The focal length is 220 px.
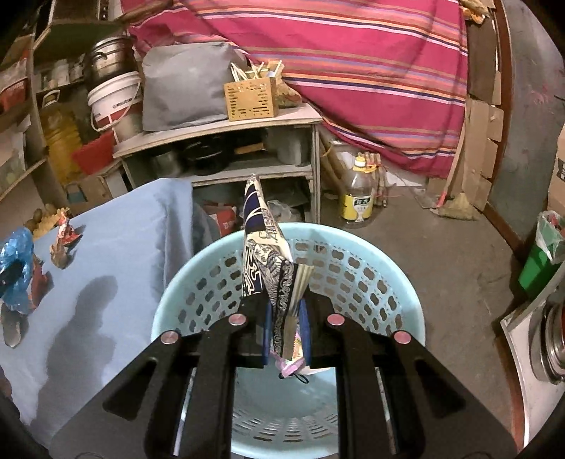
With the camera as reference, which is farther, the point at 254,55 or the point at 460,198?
the point at 460,198

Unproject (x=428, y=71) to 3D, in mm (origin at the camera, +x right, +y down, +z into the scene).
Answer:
(732, -770, 696)

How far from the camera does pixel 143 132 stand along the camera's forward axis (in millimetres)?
831

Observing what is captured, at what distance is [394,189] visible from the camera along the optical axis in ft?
3.96

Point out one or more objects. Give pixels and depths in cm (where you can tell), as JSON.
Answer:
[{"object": "flattened printed wrapper", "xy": [267, 254]}, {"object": "pale blue perforated basket", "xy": [353, 272], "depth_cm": 25.5}]

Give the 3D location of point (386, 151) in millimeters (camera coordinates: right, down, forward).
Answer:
(557, -391, 1027)

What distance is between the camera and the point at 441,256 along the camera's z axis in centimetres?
81.5

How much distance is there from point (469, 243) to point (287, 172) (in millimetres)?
1016

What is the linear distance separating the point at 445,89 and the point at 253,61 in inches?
38.98

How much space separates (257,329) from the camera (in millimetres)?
75

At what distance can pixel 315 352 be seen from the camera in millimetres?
64

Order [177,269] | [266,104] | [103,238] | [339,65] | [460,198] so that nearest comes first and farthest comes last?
[177,269]
[103,238]
[266,104]
[339,65]
[460,198]

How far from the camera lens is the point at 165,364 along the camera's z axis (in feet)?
0.16

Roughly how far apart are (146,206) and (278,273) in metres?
0.39

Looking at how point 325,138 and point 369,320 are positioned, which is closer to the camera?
point 369,320

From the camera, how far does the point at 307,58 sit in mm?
726

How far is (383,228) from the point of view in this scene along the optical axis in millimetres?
1000

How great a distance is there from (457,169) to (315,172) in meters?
1.00
